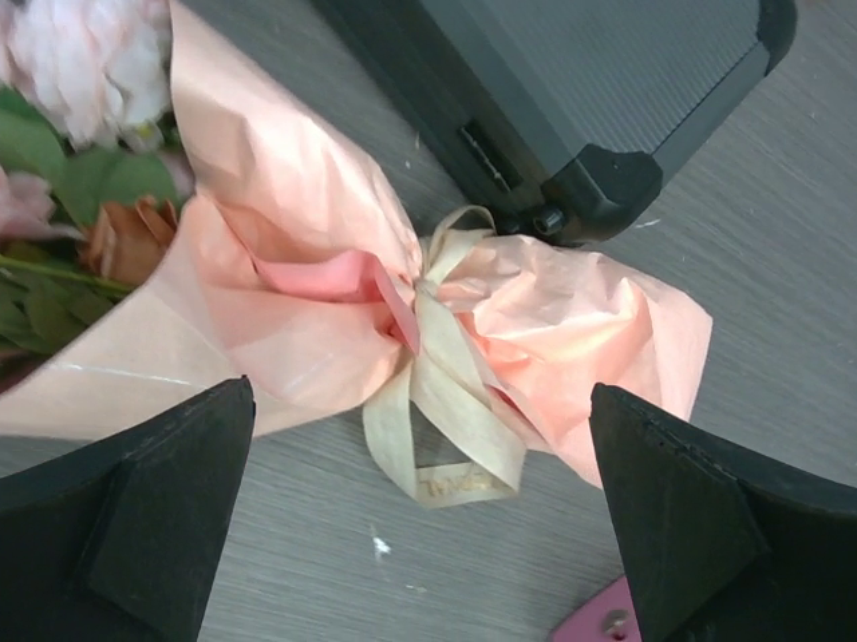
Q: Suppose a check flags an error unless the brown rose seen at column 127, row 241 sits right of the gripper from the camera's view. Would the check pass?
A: No.
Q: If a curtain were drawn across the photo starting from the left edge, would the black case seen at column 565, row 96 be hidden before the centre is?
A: No.
